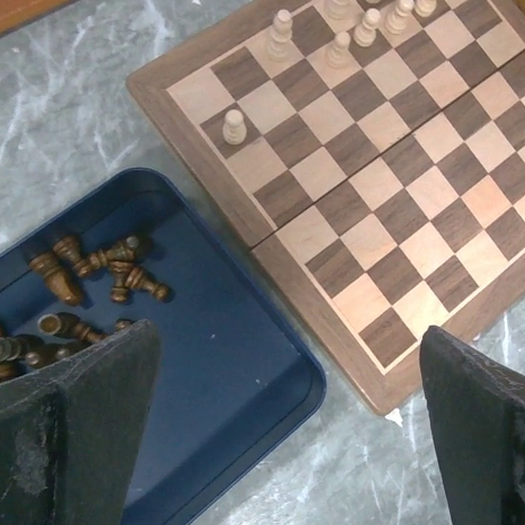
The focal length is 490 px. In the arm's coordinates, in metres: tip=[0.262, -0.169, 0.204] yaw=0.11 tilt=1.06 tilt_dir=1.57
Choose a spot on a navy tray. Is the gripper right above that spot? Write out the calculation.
Navy tray: pixel (241, 382)
Spot straight below the gripper: (248, 342)
Error right in the image ≈ -0.004 m
Error up in the image ≈ -0.028 m
Image right, in the arm's axes = (cos(yaw), sin(yaw)) = (cos(0.11), sin(0.11)) = (0.994, 0.110)
Image up, in the arm's axes = (-sin(yaw), cos(yaw)) = (-0.110, 0.994)
Move = error right × image right + error up × image up = -0.004 × (0.994, 0.110) + (-0.028) × (-0.110, 0.994) = (-0.001, -0.028) m
Target = tip + move = (0.262, -0.169) + (-0.001, -0.028) = (0.261, -0.197) m
Length of the move = √((-0.001)² + (-0.028)²) = 0.028 m
Lined up (within 0.02 m)? 0.028 ≥ 0.02, so no
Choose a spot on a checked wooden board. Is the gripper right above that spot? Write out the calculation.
Checked wooden board: pixel (427, 169)
Spot straight below the gripper: (248, 342)
Error right in the image ≈ 0.123 m
Error up in the image ≈ 0.125 m
Image right, in the arm's axes = (cos(yaw), sin(yaw)) = (cos(0.11), sin(0.11)) = (0.994, 0.110)
Image up, in the arm's axes = (-sin(yaw), cos(yaw)) = (-0.110, 0.994)
Move = error right × image right + error up × image up = 0.123 × (0.994, 0.110) + 0.125 × (-0.110, 0.994) = (0.109, 0.138) m
Target = tip + move = (0.262, -0.169) + (0.109, 0.138) = (0.371, -0.031) m
Length of the move = √(0.109² + 0.138²) = 0.176 m
Lined up (within 0.02 m)? 0.176 ≥ 0.02, so no
